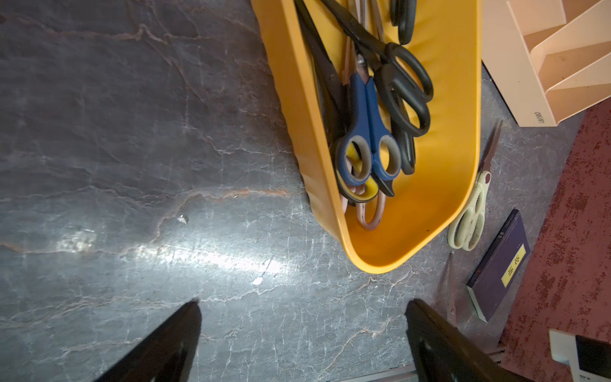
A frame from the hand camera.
**Question:** how far do the fingers have to go forward to get to the yellow box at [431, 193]
Measure in metres.
**Answer:** Depth-wise, along the approach, the yellow box lies in front of the fingers by 0.134 m.

**Question:** Relative to my fingertips, how far to the side is the long black scissors at [397, 86] (metres)?
**Answer:** Relative to the jaws, the side-to-side position of the long black scissors at [397, 86] is 0.076 m to the right.

**Question:** What is the depth gap between the gripper fingertips and the long black scissors at [397, 86], along the approach direction only (metres)?
**Answer:** Looking down the gripper's axis, the fingertips are behind the long black scissors at [397, 86] by 0.127 m.

**Question:** Should the jaws be shifted right to match up with the yellow box?
**Answer:** yes

**Question:** For alignment with the long black scissors at [397, 86], how much vertical motion in the tool frame does the gripper need (metres)?
**Answer:** Measured in the wrist cam image, the long black scissors at [397, 86]'s vertical distance from the end effector's aim line is 0.079 m up.

